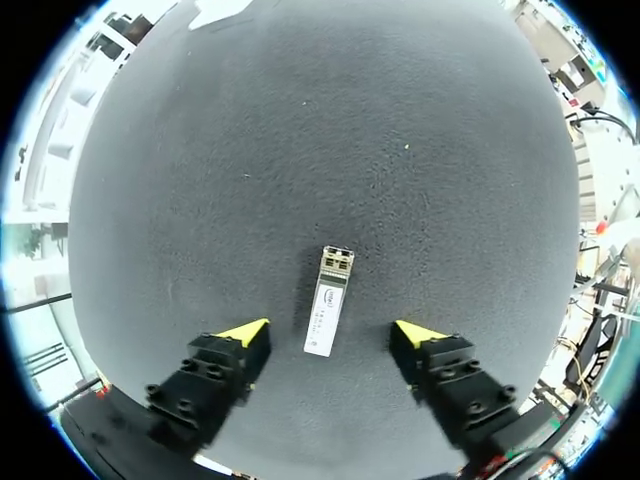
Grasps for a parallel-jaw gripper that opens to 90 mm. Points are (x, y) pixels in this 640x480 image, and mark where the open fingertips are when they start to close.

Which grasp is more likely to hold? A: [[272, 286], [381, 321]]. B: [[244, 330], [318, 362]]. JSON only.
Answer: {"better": "A", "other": "slips"}

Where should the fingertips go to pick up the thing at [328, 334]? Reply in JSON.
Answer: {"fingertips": [[291, 295], [364, 311]]}

